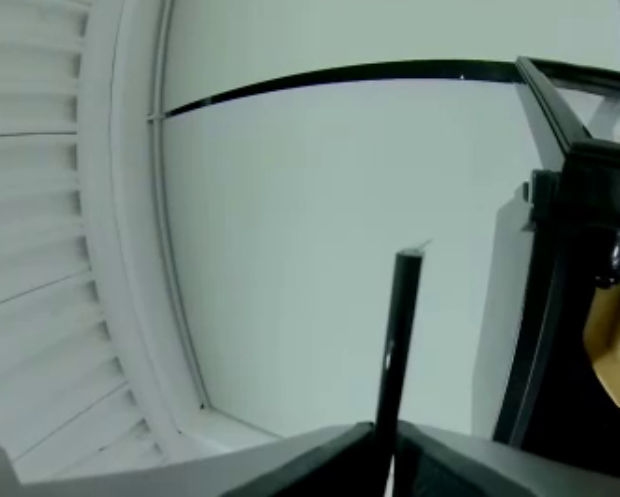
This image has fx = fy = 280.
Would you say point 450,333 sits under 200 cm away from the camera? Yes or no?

Yes

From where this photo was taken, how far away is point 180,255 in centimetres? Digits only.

159.5

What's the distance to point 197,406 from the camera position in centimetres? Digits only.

180.7

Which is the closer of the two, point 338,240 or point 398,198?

point 398,198

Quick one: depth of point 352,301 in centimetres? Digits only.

108.5

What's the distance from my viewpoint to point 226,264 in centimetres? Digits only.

140.5

